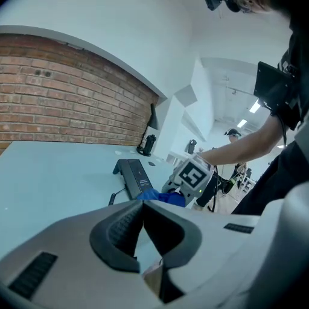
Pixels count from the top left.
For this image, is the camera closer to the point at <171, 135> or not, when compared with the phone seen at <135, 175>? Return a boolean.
false

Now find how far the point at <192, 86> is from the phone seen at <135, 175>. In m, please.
Best guess: 1.144 m.

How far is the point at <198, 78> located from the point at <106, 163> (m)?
Around 1.501 m.

